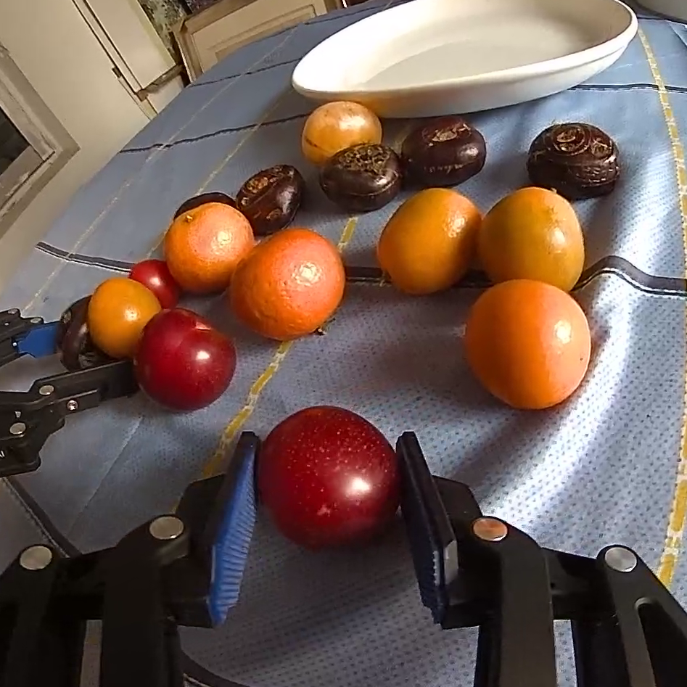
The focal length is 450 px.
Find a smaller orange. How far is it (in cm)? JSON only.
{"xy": [208, 241], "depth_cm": 20.2}
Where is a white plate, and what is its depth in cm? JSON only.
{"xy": [498, 45], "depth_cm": 27.4}
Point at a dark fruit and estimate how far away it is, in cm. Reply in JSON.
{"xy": [328, 477], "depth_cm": 9.6}
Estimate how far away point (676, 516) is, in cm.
8.3
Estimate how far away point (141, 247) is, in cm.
30.7
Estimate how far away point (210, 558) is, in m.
0.069
